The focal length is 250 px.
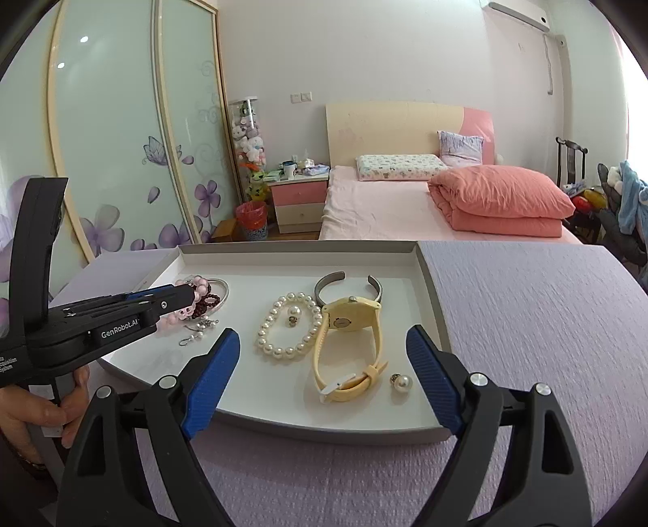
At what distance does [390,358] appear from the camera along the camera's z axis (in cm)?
18.2

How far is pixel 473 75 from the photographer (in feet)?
4.627

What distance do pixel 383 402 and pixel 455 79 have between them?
2391 millimetres

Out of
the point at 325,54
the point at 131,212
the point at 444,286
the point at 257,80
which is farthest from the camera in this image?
the point at 257,80

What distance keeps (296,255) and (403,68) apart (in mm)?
2116

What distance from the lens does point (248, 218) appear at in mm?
1850

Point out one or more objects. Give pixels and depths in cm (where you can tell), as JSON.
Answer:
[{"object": "loose pearl earring", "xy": [403, 382], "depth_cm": 15.2}, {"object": "lilac tablecloth", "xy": [546, 324]}, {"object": "pearl bracelet", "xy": [284, 328]}, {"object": "watch", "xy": [348, 344], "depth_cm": 19.9}]

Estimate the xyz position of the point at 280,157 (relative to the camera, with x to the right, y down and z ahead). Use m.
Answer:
(-0.375, -0.927, 2.033)

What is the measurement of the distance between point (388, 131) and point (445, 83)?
73.4 cm

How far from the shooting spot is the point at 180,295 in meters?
0.175

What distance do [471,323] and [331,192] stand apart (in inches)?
54.85

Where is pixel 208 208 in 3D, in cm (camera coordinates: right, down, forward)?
(-85.7, -40.6, 169.7)

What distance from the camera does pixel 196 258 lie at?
1.053ft

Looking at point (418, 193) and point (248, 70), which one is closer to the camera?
point (418, 193)

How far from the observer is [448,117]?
1627mm

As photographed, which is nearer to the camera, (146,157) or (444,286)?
(444,286)

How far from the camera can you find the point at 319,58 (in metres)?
1.536

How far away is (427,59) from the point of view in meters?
1.427
